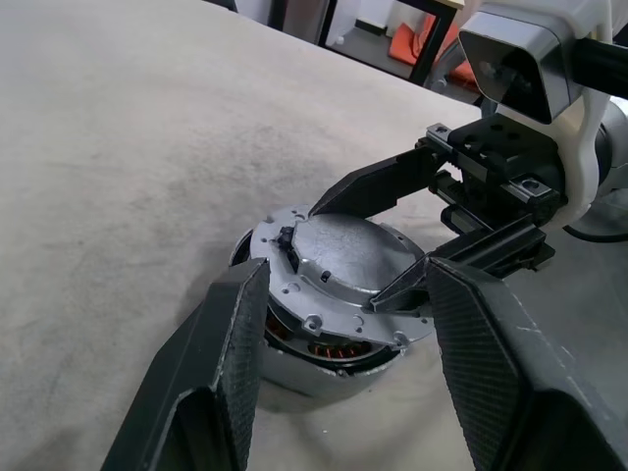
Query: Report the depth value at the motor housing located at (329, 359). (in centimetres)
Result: I'd say 14.5 centimetres.
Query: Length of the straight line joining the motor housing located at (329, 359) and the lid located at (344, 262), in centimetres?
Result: Straight line: 4.2 centimetres.
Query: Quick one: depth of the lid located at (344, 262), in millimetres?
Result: Estimated at 167 millimetres.
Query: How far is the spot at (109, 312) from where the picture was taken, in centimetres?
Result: Estimated at 16.1 centimetres.
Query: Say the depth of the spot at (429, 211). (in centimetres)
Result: It's roughly 29.1 centimetres from the lens.
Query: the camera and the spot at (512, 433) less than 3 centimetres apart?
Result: nope
